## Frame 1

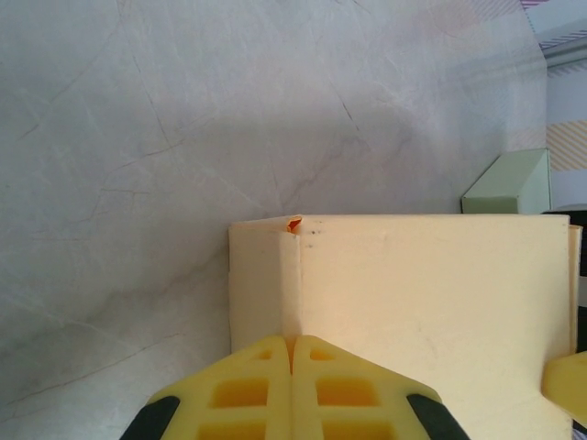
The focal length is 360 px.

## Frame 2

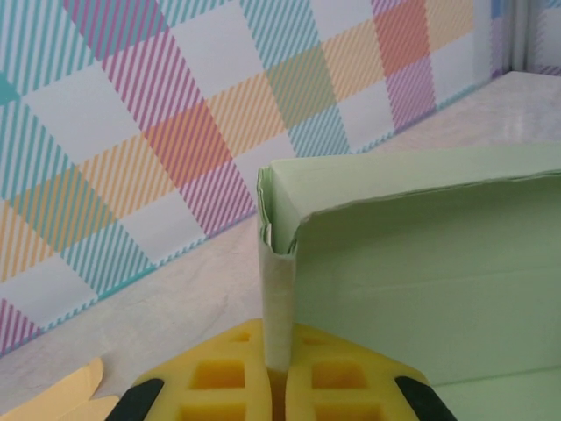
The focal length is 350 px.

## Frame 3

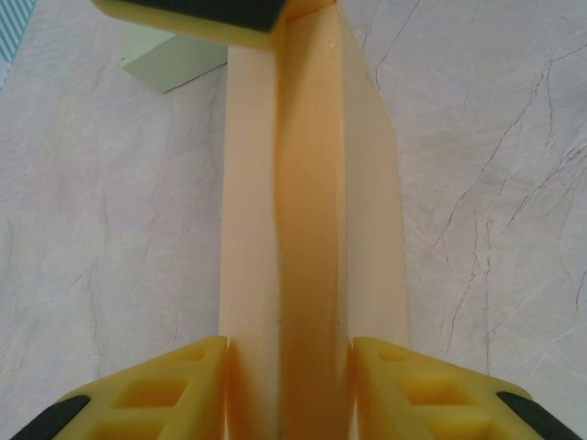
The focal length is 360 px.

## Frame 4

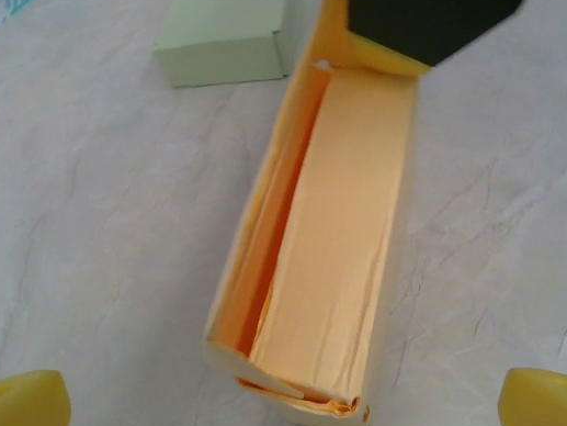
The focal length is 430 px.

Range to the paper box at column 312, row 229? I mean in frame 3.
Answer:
Estimated at 3.8 in.
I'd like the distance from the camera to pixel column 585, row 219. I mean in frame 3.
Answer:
Roughly 6.0 in from the viewpoint.
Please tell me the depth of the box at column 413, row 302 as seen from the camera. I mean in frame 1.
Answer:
I'd estimate 4.3 in.
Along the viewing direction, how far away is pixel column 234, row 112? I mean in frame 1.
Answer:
Roughly 5.0 in.
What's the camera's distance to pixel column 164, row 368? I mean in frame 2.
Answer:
Maybe 2.6 in.
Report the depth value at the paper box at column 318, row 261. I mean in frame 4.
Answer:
Looks like 5.9 in.
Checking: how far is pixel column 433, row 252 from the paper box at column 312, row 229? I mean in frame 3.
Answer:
That's roughly 4.1 in.
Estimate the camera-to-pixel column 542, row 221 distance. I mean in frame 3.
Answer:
Around 6.3 in.
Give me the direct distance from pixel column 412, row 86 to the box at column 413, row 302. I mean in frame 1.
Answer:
About 6.6 in.
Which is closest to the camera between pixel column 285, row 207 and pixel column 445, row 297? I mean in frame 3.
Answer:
Pixel column 285, row 207 is nearer.
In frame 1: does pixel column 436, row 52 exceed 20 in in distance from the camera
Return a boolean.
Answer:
false
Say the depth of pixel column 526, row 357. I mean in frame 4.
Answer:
Close to 8.3 in.
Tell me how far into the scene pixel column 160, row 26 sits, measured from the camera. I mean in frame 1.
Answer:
Pixel column 160, row 26 sits about 4.2 in away.
